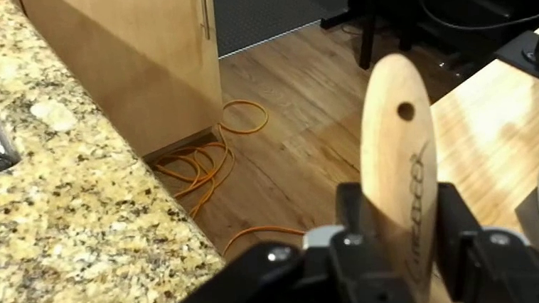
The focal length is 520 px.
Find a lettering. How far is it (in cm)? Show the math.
Pixel: (419, 188)
Edge pixels: (414, 281), (418, 152)
Apparent size = √((418 - 414)² + (281 - 152)²) = 129 px
True size ≈ 3.8 cm
Distance = focal length × true size / apparent size = 520 × 3.8 / 129 = 15.3 cm
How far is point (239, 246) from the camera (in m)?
1.493
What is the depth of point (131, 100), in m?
1.463
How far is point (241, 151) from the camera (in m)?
1.776
